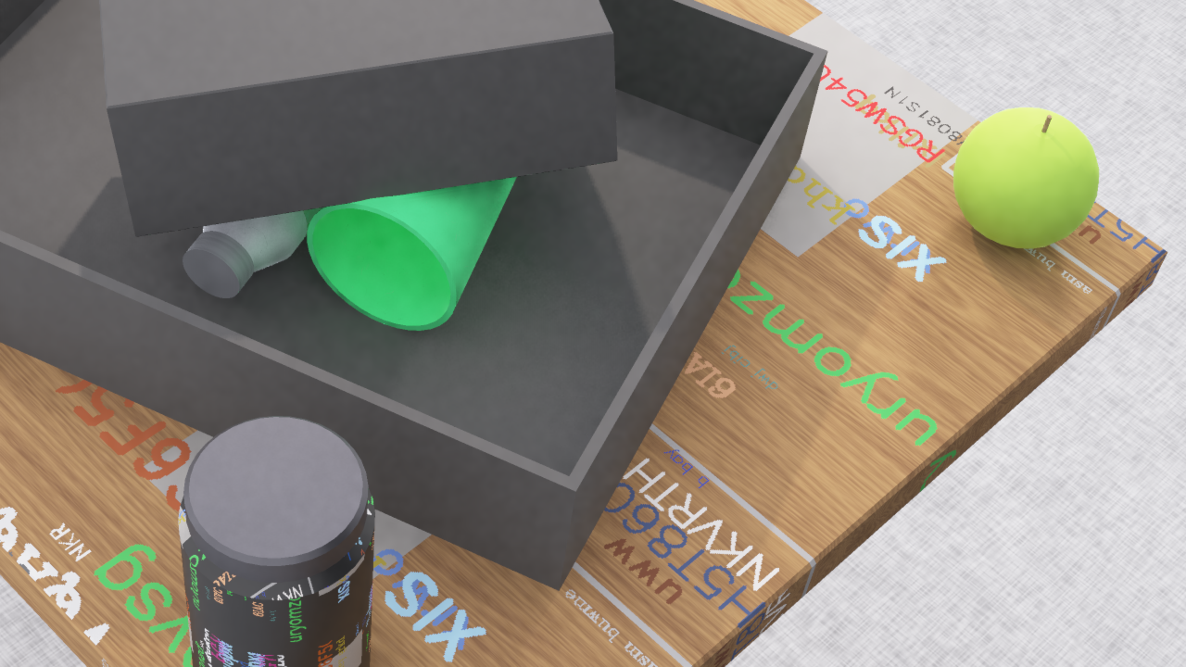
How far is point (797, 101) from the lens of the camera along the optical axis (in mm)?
960

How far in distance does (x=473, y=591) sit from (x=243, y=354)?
0.461 feet

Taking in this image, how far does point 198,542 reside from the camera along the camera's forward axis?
0.715m

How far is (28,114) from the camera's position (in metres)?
1.002

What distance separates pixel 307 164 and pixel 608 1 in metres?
0.220

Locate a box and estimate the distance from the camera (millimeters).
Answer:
[346, 100], 853 millimeters

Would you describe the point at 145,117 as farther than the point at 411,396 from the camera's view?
No

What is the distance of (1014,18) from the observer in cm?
235.7

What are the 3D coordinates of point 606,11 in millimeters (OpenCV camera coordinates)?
(7, -165, 1022)

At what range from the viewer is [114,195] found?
3.194 feet

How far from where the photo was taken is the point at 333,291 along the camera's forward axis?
0.949 metres

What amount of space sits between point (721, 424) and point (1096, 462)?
1.110 m

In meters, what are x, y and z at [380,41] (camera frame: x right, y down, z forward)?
(-0.092, -0.126, 0.862)

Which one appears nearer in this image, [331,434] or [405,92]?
[331,434]

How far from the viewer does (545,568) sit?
852 millimetres

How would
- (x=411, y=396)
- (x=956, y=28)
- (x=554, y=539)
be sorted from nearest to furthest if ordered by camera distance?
(x=554, y=539) → (x=411, y=396) → (x=956, y=28)

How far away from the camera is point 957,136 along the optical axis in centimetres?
106.6

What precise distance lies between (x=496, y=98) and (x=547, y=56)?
0.097ft
